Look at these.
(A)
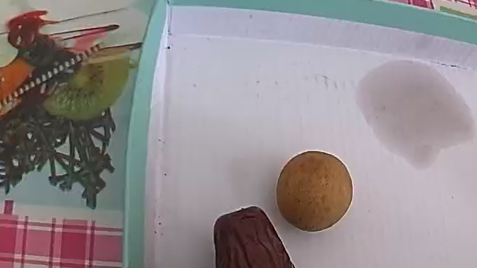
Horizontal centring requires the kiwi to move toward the right.
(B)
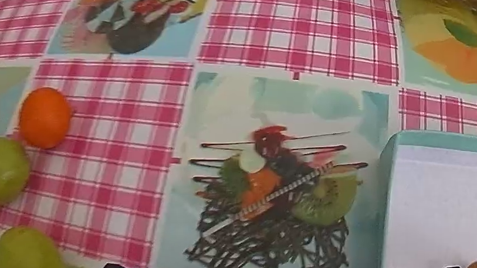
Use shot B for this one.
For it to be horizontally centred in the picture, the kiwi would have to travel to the left.
